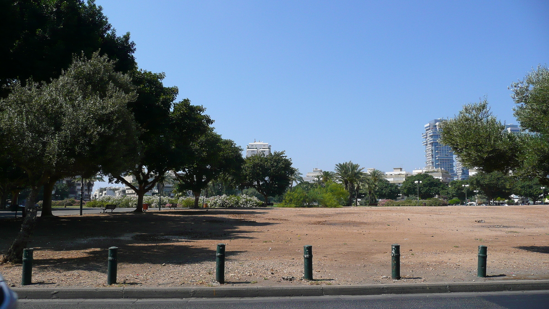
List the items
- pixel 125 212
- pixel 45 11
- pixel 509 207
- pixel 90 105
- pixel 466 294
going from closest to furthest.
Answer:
pixel 466 294, pixel 90 105, pixel 45 11, pixel 125 212, pixel 509 207

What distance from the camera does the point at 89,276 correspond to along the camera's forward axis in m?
8.36

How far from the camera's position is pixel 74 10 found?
54.4 feet

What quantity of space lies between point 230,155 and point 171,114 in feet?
91.6

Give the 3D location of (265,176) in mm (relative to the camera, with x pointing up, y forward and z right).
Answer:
(-3697, 65938, -1613)

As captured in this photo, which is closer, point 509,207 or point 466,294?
point 466,294

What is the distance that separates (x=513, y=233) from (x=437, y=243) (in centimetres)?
750

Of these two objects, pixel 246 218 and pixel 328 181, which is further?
pixel 328 181

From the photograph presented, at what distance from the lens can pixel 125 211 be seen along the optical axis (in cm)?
4203

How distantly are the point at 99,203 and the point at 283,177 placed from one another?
3165cm

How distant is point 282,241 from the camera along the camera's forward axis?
15.5 m

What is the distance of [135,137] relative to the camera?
12.5 metres

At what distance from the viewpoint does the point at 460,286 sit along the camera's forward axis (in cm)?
783

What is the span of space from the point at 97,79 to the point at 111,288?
7.26 metres

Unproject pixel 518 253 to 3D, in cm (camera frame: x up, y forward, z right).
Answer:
(-307, 1191, 758)

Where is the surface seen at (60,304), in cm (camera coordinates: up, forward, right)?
(-264, 677, -379)

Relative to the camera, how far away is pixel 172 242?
1491 centimetres

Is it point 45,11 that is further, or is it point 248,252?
point 45,11

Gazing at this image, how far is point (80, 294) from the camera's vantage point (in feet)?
23.5

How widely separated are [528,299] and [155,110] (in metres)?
19.6

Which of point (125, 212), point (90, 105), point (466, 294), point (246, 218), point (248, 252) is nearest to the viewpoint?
point (466, 294)

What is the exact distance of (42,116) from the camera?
9938 millimetres

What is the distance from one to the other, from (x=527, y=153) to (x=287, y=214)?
2786 cm
